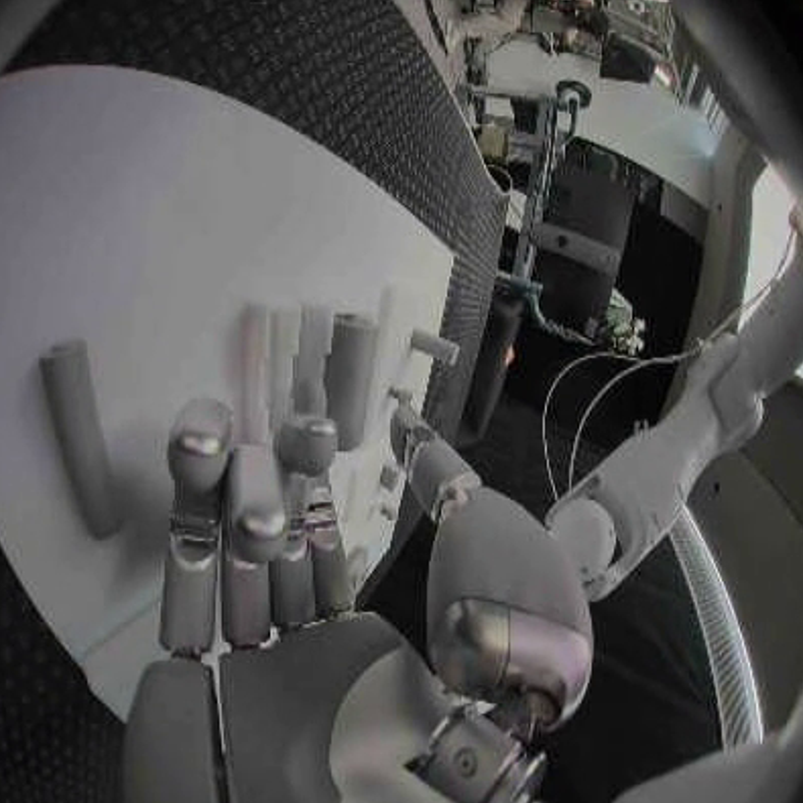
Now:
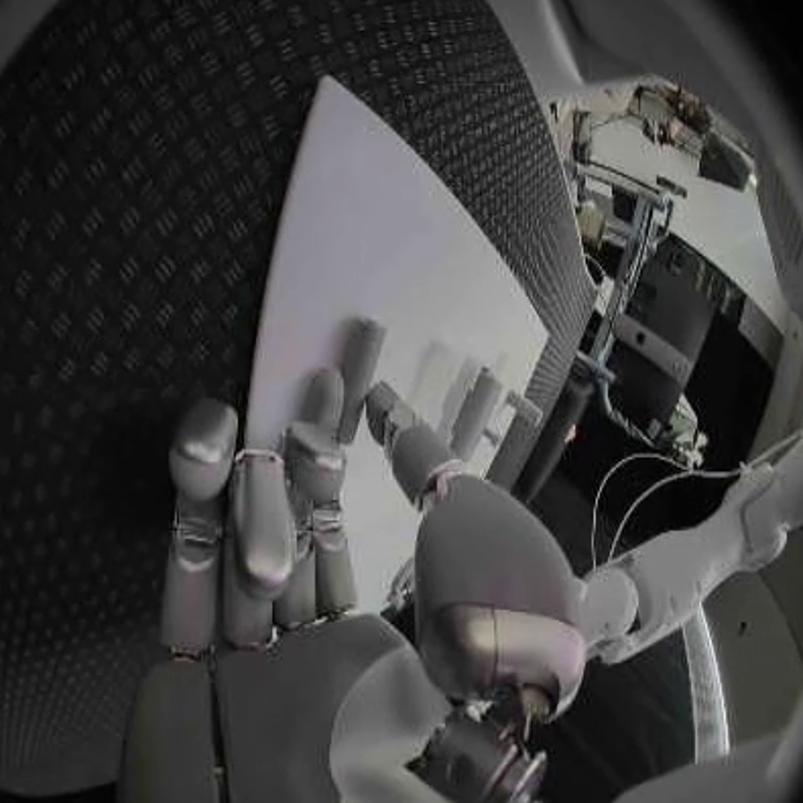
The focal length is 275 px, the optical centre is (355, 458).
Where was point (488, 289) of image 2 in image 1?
[330, 208]
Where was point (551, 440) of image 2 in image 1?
[489, 366]
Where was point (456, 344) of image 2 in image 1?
[293, 299]
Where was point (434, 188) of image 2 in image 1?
[165, 96]
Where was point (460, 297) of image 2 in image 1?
[275, 231]
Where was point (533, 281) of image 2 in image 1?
[415, 191]
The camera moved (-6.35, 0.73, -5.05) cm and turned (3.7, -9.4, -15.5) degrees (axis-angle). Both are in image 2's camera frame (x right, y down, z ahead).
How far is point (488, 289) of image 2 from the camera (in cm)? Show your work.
Match in image 1: (330, 208)
Lens distortion: too large to triangulate
Depth by eye ≈ 17.2 cm
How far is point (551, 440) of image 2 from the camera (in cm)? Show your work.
Match in image 1: (489, 366)
Lens distortion: too large to triangulate
Depth by eye ≈ 136.9 cm
